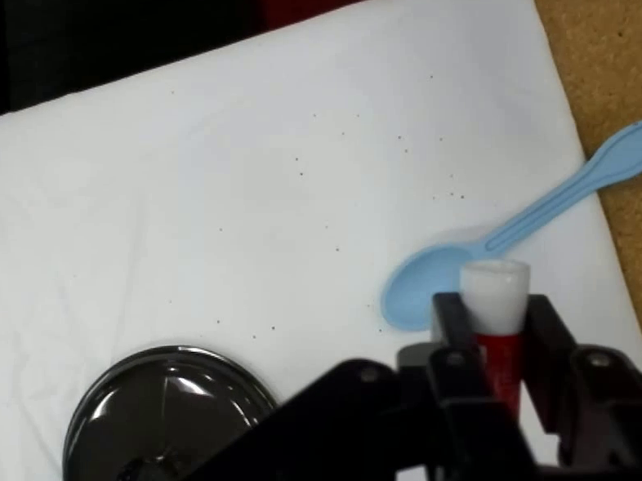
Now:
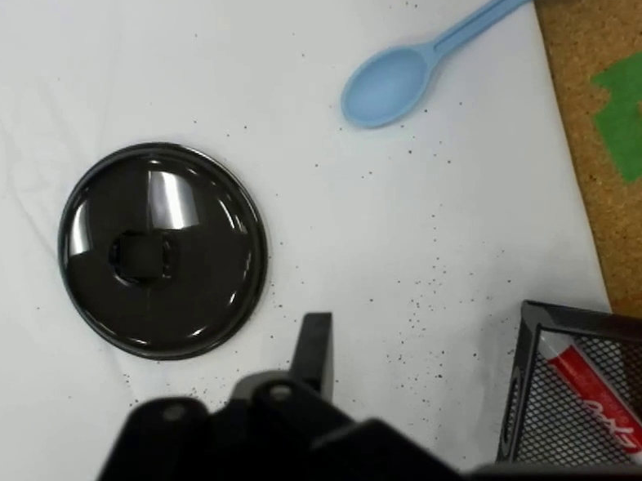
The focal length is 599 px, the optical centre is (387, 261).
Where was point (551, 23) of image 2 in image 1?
[618, 211]
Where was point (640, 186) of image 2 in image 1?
out of view
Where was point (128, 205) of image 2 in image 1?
[142, 415]
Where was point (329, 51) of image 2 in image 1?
[367, 245]
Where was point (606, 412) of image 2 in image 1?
out of view
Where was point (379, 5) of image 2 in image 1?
[421, 196]
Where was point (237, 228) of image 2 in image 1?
hidden
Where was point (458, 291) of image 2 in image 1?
out of view
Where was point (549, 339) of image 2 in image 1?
out of view
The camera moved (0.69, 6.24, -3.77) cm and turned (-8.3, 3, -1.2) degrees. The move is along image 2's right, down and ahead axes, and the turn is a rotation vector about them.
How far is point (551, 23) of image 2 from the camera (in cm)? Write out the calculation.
In image 1: (618, 211)
Lens distortion: small
Corrected for the turn = (618, 211) rotated by (8.3, -3, 1.2) degrees = (589, 128)
Shift in y = 128 - 23 = 105 px
Pixels from centre = 128 - 261 = -133 px
Depth = (focal length × move down - pixels from centre × move ahead) / shift = (599 × 6.24 - (-133) × (-3.77)) / 105 = (3737.76 - 501.41) / 105 = 3236.35 / 105 = 30.8 cm
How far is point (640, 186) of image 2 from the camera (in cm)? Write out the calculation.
In image 1: out of view, so can't triangulate
Estimated depth ≈ 31.3 cm
